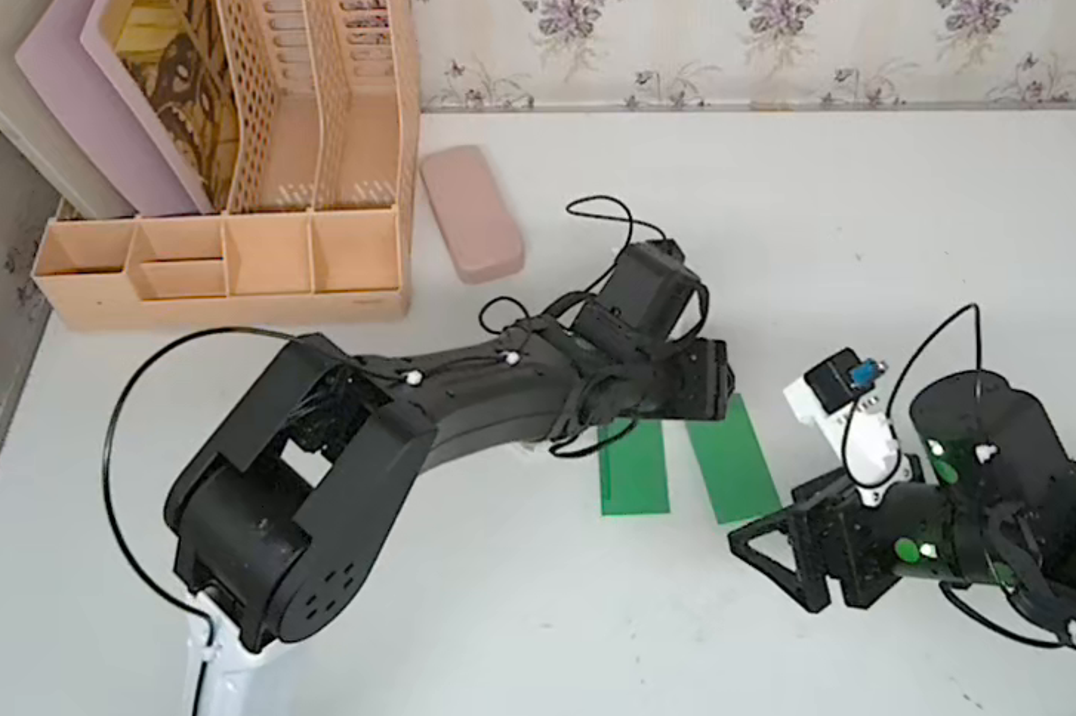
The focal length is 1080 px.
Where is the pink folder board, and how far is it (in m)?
(70, 40), 0.869 m
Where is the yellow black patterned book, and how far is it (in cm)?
(166, 25), 100.0 cm
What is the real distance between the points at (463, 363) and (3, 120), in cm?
53.6
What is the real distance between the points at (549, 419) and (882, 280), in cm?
51.6
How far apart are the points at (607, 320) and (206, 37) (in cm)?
54.8
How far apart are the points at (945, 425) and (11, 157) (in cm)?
81.1
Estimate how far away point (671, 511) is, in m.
0.93
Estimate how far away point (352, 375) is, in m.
0.56
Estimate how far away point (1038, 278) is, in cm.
109.0
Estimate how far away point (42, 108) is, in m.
0.91
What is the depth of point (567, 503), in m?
0.93
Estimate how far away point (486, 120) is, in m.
1.25
